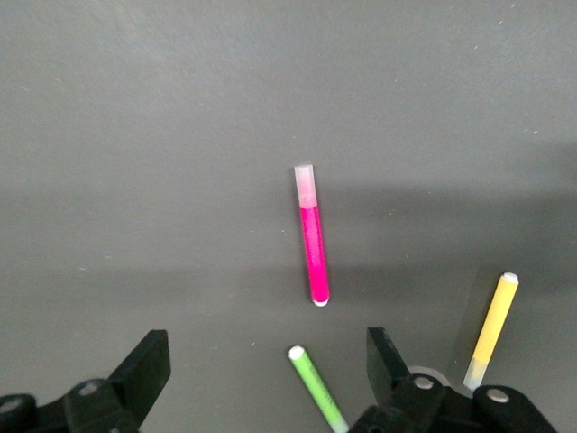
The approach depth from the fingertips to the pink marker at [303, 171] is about 140 millimetres.
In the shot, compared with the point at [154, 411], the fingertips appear higher.
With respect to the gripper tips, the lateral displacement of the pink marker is 20 millimetres right.
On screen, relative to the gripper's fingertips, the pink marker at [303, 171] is higher.
